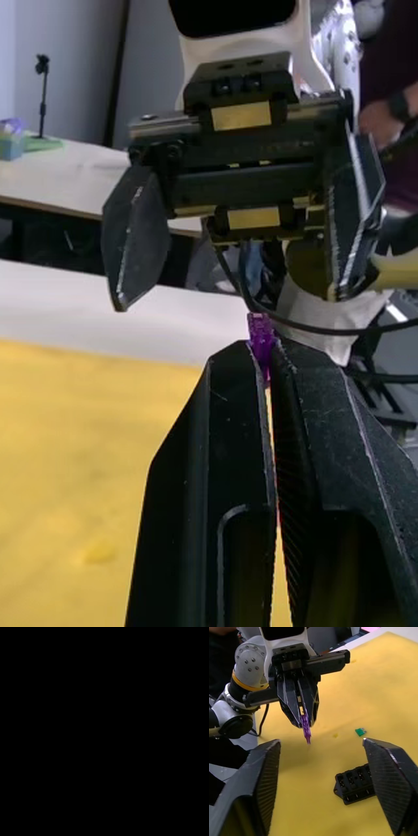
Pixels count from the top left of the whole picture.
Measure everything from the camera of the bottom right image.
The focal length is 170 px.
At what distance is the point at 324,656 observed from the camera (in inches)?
7.01

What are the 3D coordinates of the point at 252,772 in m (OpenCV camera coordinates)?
(-0.023, 0.016, 0.065)

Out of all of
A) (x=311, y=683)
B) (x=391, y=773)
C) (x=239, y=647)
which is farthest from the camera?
(x=239, y=647)

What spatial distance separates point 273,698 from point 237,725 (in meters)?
0.176

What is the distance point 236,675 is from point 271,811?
26.0cm

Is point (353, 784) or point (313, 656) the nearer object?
point (313, 656)

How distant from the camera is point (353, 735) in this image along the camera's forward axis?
357 mm

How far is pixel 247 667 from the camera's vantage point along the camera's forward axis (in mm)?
254

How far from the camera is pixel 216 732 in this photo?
33.0cm

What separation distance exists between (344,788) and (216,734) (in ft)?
0.865

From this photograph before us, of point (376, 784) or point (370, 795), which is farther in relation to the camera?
point (370, 795)

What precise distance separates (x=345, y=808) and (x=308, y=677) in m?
0.209

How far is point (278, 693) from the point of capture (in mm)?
162

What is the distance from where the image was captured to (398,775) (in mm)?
67

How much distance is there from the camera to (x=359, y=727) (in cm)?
36.8

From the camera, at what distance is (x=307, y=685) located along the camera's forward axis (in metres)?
0.154

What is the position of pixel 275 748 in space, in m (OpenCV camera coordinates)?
(-0.020, 0.009, 0.089)

